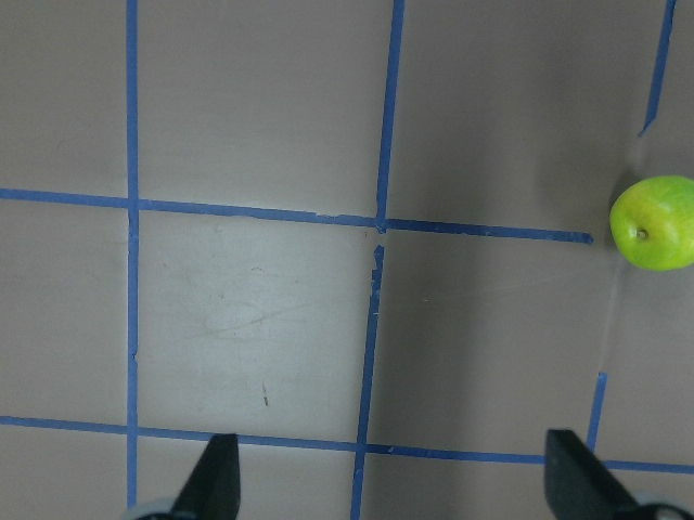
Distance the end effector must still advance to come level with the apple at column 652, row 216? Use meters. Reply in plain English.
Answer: Depth-wise, along the approach, the apple at column 652, row 216 lies in front of the fingers by 0.272 m.
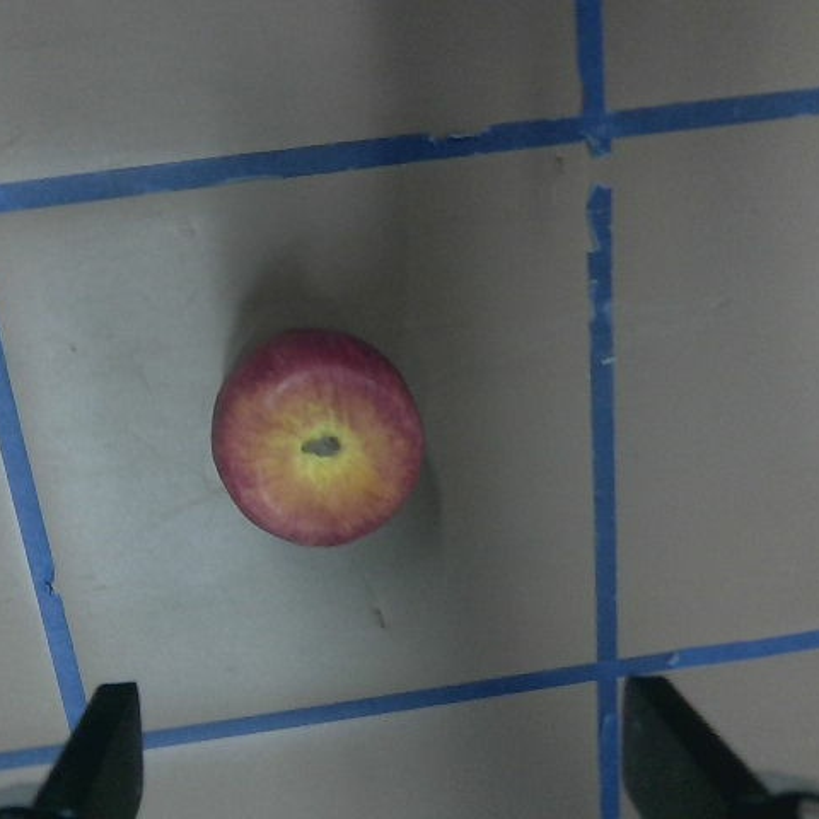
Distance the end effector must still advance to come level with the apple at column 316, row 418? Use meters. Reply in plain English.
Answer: Depth-wise, along the approach, the apple at column 316, row 418 lies in front of the fingers by 0.101 m.
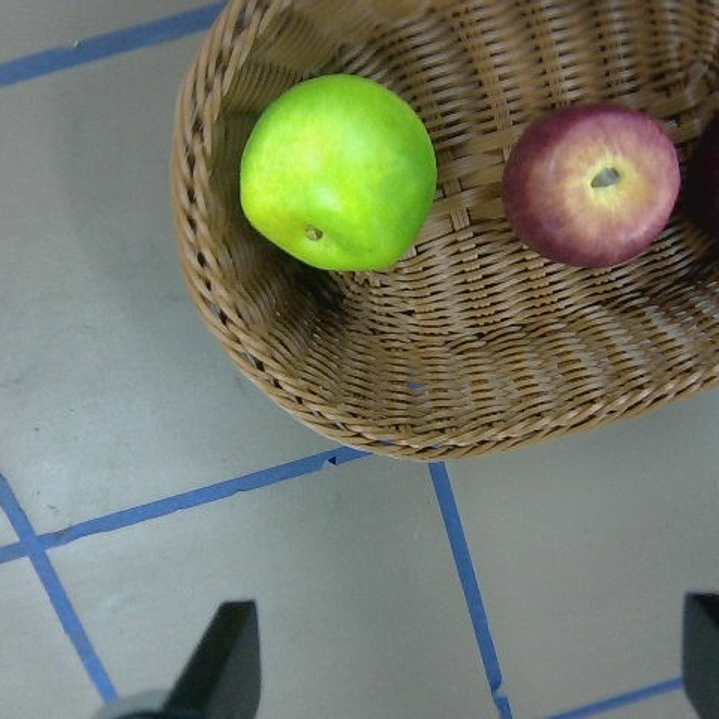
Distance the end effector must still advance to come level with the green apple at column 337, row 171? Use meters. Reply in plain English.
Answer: Depth-wise, along the approach, the green apple at column 337, row 171 lies in front of the fingers by 0.117 m.
